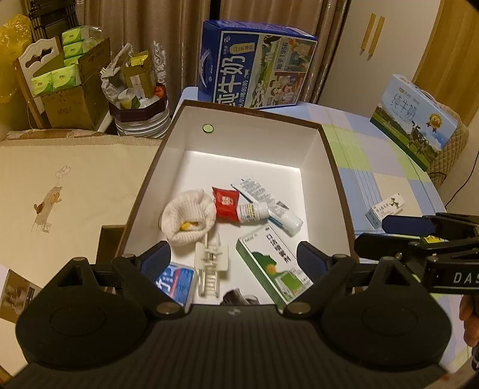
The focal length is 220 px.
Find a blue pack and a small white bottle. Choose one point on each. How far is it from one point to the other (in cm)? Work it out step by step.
Blue pack: pixel (251, 65), depth ~ 44.4 cm
Small white bottle: pixel (250, 212), depth ~ 32.9 cm
Gap across the image ~ 31.2 cm
Depth gap = 44.4 - 32.9 = 11.5 cm
Total distance = sqrt(gap across the image**2 + depth gap**2) = sqrt(31.2**2 + 11.5**2) = 33.3 cm
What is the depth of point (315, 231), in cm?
32.4
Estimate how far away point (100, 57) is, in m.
0.813
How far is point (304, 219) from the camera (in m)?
0.368
